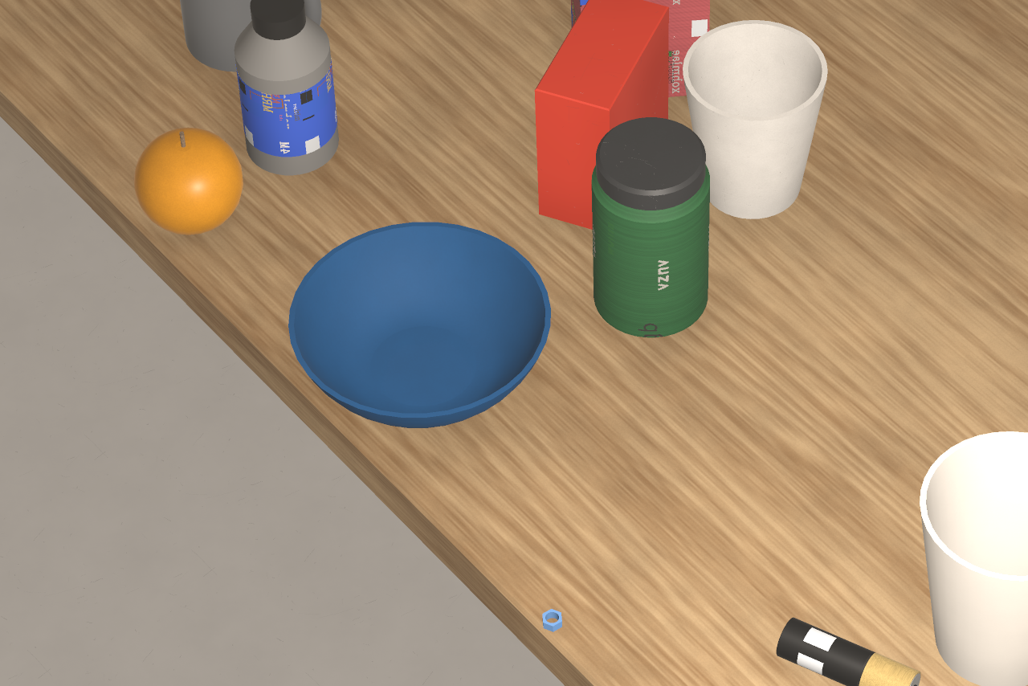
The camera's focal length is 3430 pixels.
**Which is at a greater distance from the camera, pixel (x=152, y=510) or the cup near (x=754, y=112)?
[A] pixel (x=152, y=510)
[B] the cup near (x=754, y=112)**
A

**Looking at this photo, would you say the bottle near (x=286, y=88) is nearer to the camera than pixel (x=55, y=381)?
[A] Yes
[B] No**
A

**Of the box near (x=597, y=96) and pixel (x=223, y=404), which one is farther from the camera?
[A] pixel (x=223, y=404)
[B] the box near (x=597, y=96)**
A

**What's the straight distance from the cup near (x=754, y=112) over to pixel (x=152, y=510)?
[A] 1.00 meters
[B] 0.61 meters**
A

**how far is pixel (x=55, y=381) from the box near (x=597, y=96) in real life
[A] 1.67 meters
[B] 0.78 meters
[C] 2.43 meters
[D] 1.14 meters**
D

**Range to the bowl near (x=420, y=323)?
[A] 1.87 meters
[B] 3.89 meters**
A

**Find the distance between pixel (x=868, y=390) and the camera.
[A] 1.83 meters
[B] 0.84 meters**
A

